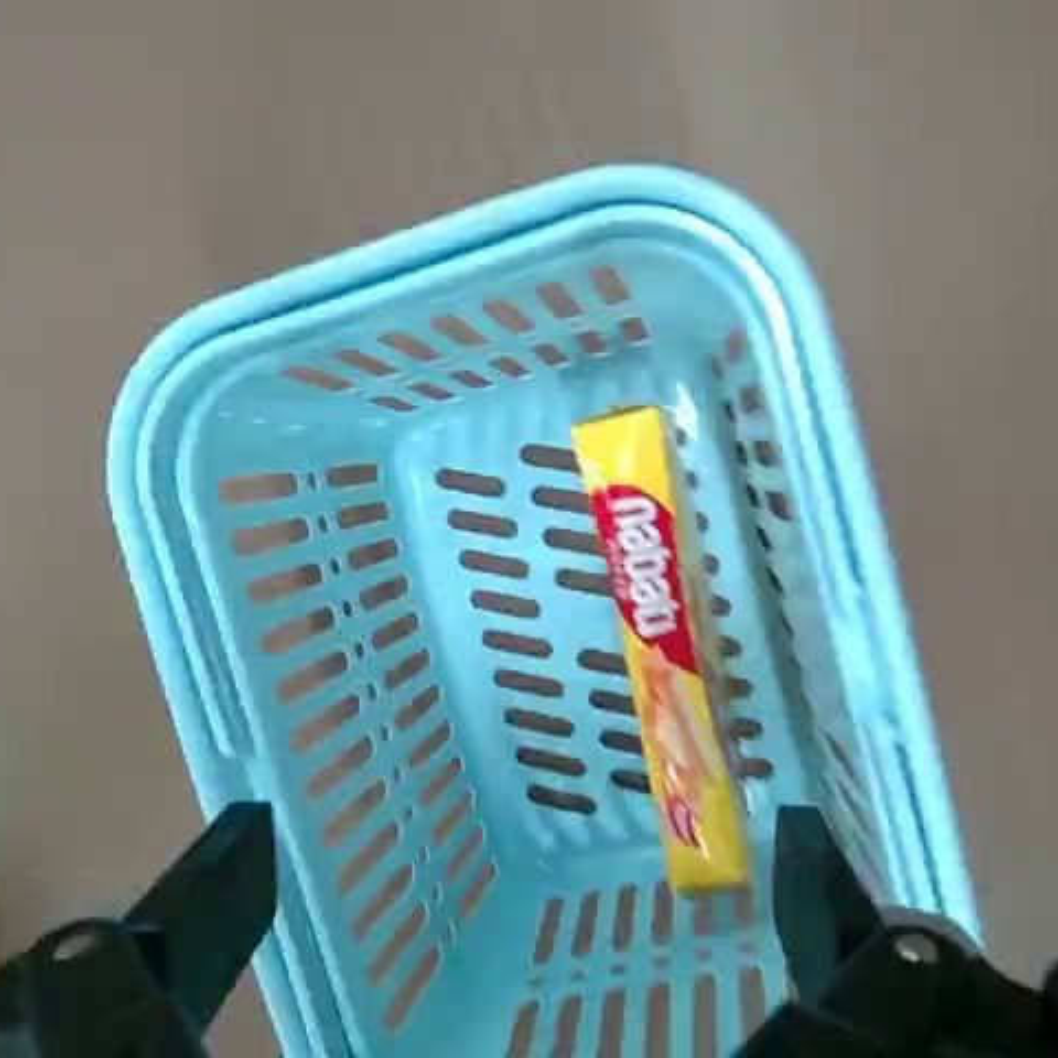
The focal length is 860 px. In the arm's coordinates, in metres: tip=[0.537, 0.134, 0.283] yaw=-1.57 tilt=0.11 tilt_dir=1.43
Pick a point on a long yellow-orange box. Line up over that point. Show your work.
Long yellow-orange box: pixel (666, 640)
Spot straight below the gripper: (615, 616)
Error right in the image ≈ 0.020 m
Error up in the image ≈ -0.009 m
Image right, in the arm's axes = (cos(yaw), sin(yaw)) = (cos(-1.57), sin(-1.57)) = (0.001, -1.000)
Image up, in the arm's axes = (-sin(yaw), cos(yaw)) = (1.000, 0.001)
Move = error right × image right + error up × image up = 0.020 × (0.001, -1.000) + (-0.009) × (1.000, 0.001) = (-0.009, -0.020) m
Goal = tip + move = (0.537, 0.134) + (-0.009, -0.020) = (0.528, 0.114) m
Distance to move = √((-0.009)² + (-0.020)²) = 0.022 m
Lined up to begin with (within 0.02 m)? 0.022 ≥ 0.02, so no
